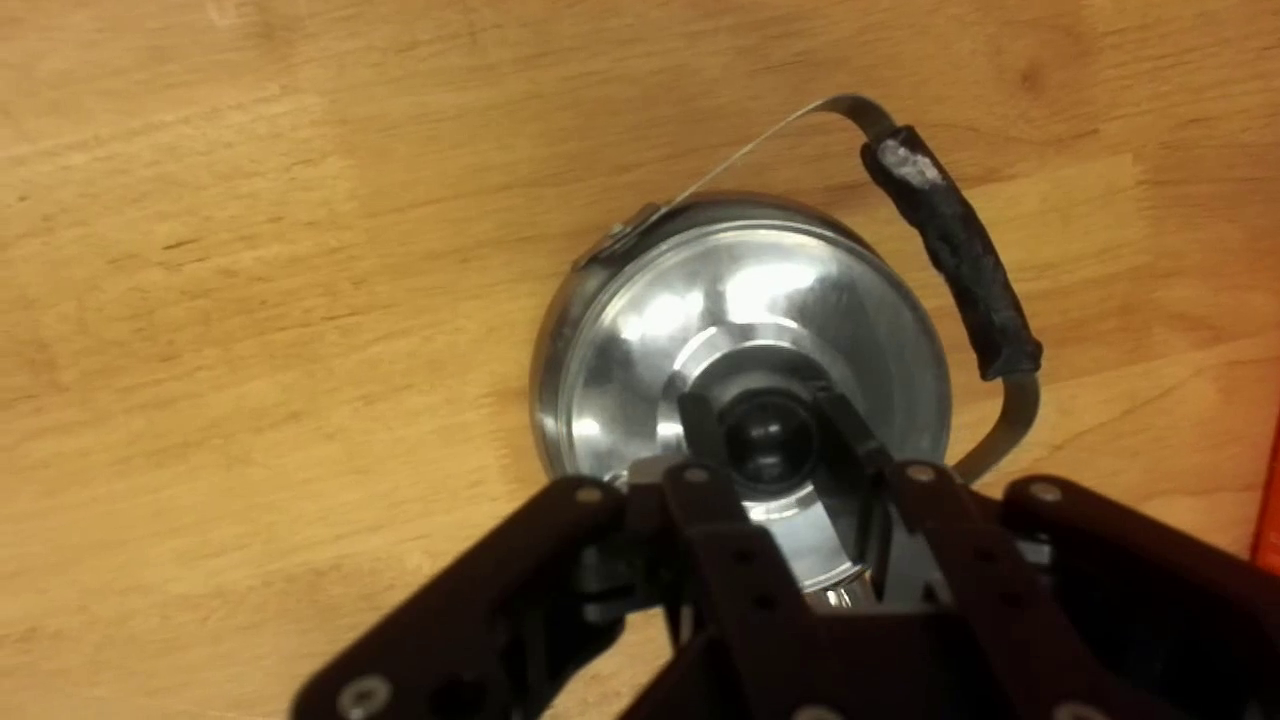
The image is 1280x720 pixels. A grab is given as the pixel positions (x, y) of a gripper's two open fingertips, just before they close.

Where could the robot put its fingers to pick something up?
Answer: [[827, 272], [1011, 239]]

